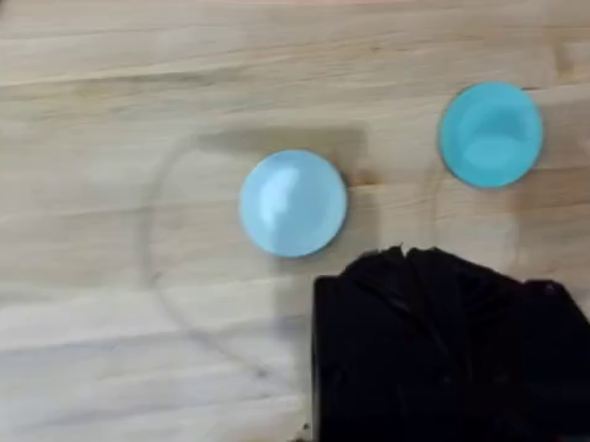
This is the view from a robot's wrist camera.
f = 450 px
The picture puts the spot at pixel [44, 54] at a depth of 474 mm.
In camera coordinates, the spot at pixel [114, 341] has a depth of 498 mm.
Measured point to point, the spot at pixel [114, 341] and the spot at pixel [84, 25] are 340 mm apart.
The depth of the spot at pixel [146, 301] is 496 mm.
In camera coordinates, the spot at pixel [91, 44] has a depth of 475 mm.
Measured from the camera, the spot at pixel [84, 25] is 474 mm away.
The spot at pixel [492, 237] appears at a camera distance of 510 mm.
The direct distance between the spot at pixel [44, 54] and the spot at pixel [300, 233] works out to 328 mm.
